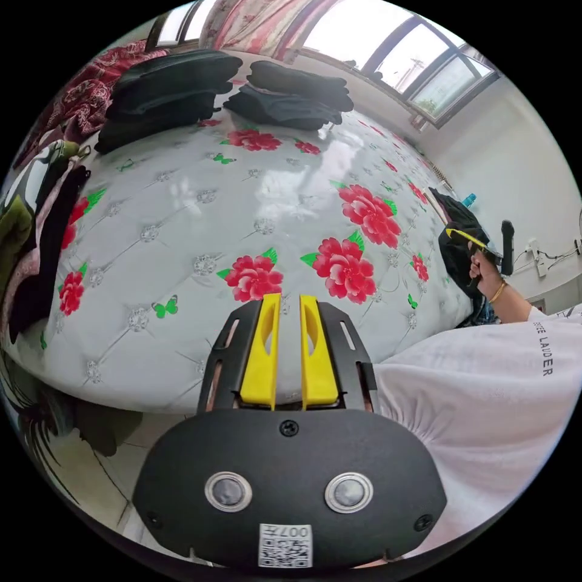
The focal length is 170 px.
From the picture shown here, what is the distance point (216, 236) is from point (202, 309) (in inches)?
4.24

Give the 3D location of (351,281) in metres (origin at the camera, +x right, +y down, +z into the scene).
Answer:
(0.099, -0.024, 0.278)

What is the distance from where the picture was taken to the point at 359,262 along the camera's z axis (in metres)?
0.30

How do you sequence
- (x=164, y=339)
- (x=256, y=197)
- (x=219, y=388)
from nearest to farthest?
(x=219, y=388) < (x=164, y=339) < (x=256, y=197)

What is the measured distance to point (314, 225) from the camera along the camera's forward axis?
0.29m

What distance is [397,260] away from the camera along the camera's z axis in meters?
0.34

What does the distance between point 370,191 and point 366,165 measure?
18.2cm

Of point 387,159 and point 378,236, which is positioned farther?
point 387,159

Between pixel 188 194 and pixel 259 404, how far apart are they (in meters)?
0.32

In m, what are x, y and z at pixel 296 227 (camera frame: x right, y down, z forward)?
(0.006, -0.115, 0.274)

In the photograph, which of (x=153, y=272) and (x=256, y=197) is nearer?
(x=153, y=272)

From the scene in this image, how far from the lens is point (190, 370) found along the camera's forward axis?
168mm

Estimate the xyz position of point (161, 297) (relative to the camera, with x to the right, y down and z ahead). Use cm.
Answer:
(-16.8, 0.2, 18.0)

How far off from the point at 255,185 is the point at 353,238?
0.696 ft

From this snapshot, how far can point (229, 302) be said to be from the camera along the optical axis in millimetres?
208

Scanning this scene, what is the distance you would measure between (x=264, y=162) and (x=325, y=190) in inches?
5.83

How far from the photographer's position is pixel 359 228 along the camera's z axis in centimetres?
32.4

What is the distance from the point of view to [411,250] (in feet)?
1.22

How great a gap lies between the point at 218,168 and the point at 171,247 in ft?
0.63

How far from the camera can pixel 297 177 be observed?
12.43 inches

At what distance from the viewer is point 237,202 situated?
252mm

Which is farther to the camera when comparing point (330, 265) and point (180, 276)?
point (330, 265)

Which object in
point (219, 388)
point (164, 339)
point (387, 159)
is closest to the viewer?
point (219, 388)
